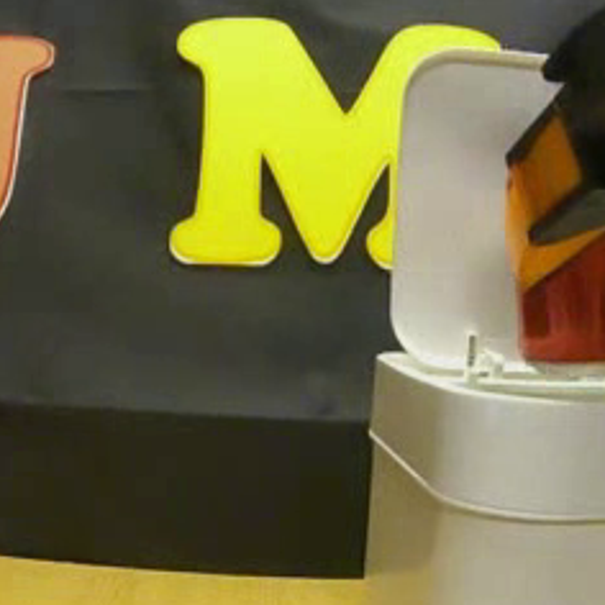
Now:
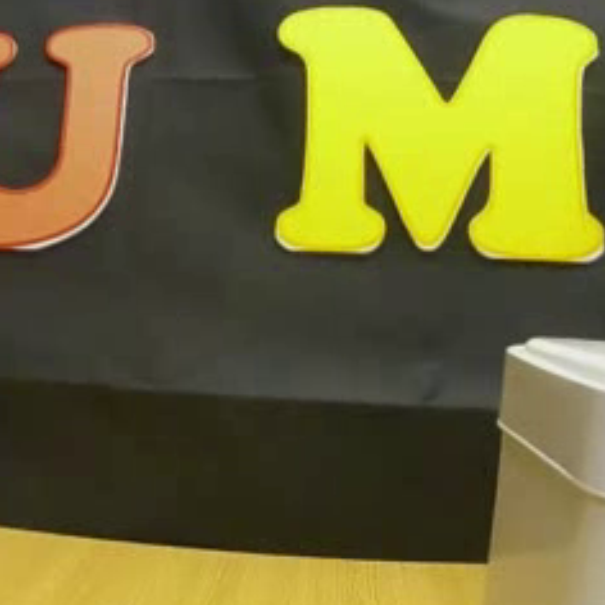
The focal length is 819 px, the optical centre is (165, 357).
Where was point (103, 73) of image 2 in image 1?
[3, 84]
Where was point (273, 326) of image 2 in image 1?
[166, 340]
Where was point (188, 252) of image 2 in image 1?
[82, 265]
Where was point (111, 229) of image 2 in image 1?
[6, 241]
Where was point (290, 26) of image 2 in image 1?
[191, 38]
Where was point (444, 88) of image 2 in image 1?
[344, 99]
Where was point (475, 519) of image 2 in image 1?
[355, 534]
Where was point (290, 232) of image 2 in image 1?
[185, 244]
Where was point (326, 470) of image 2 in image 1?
[219, 483]
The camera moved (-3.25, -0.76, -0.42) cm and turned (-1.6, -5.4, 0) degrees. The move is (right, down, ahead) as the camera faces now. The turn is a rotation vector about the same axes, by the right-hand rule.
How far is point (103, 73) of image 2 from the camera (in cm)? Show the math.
In image 1: (3, 84)
Lens distortion: too large to triangulate
Estimated depth ≈ 84.7 cm
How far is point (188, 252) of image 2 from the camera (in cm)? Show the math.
In image 1: (82, 265)
Lens distortion: too large to triangulate
Estimated depth ≈ 82.5 cm
